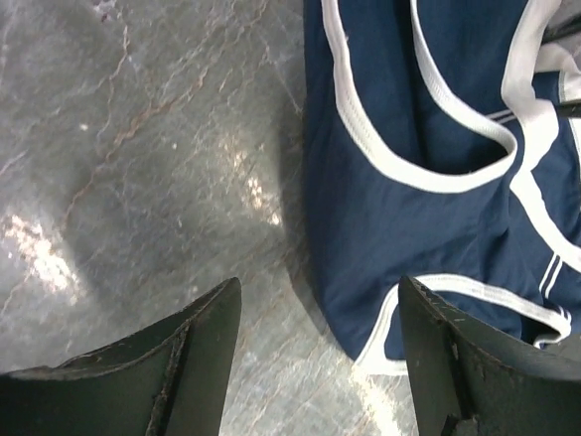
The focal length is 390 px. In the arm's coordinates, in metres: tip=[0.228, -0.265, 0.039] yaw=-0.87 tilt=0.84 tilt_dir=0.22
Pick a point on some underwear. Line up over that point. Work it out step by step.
Underwear: at (427, 199)
Where the gripper would land: (289, 272)
Gap right in the picture ≈ 0.058 m
Gap up in the picture ≈ 0.032 m
Picture right, in the arm's axes = (cos(yaw), sin(yaw)) = (cos(-0.87), sin(-0.87)) = (0.645, -0.764)
Picture up, in the arm's axes = (-sin(yaw), cos(yaw)) = (0.764, 0.645)
Move = gap right · picture right + gap up · picture up = 0.058 · (0.645, -0.764) + 0.032 · (0.764, 0.645) = (0.062, -0.024) m
New position = tip + move = (0.228, -0.265) + (0.062, -0.024) = (0.290, -0.289) m
Distance to move = √(0.062² + (-0.024)²) = 0.066 m
Lined up to begin with (within 0.02 m)? 0.066 ≥ 0.02, so no
